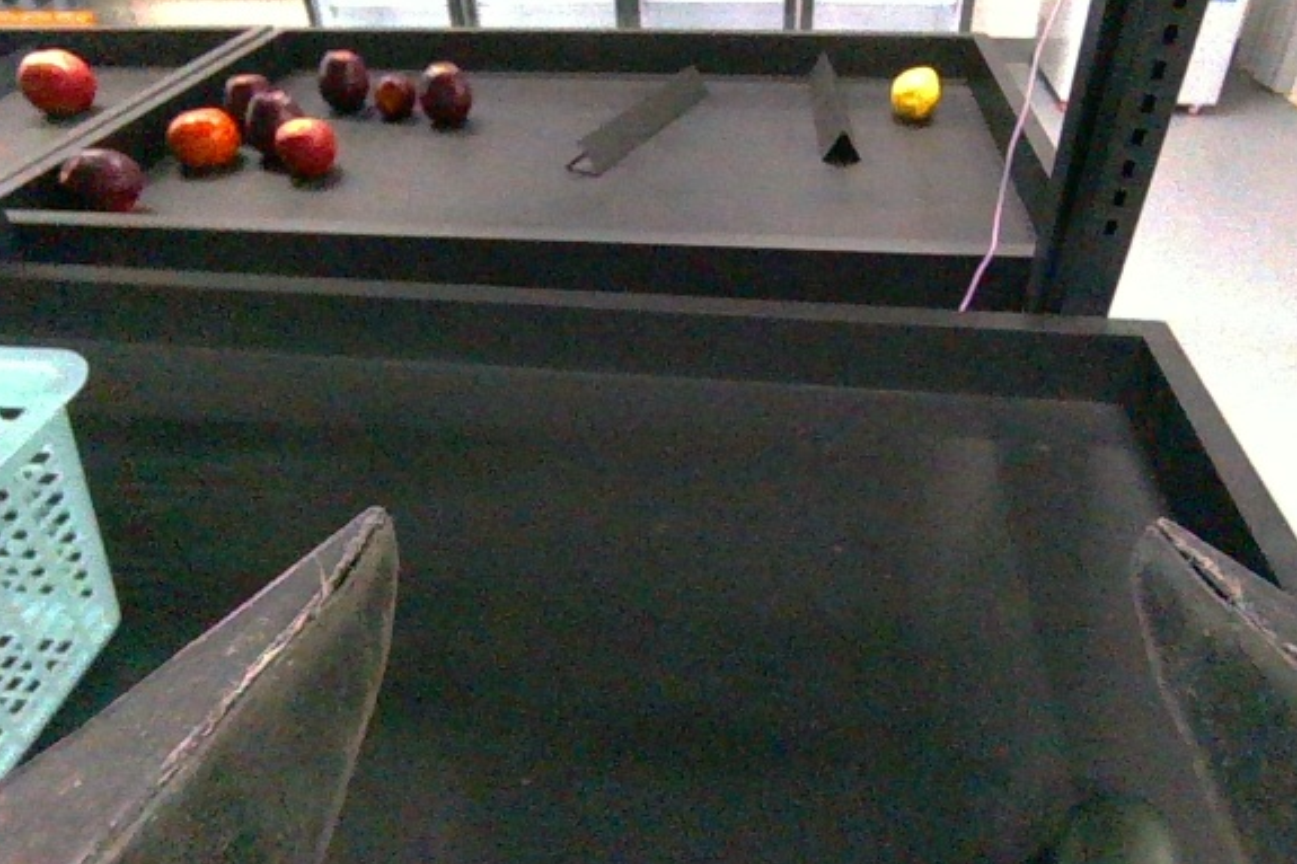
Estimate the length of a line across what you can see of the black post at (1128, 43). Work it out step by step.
True size ≈ 7.5 cm
Opposite edges: (1087, 30), (1188, 63)
Apparent size = √((1188 - 1087)² + (63 - 30)²) = 106 px
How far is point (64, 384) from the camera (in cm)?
44.7
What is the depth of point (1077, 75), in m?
0.712
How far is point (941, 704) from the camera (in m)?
0.533
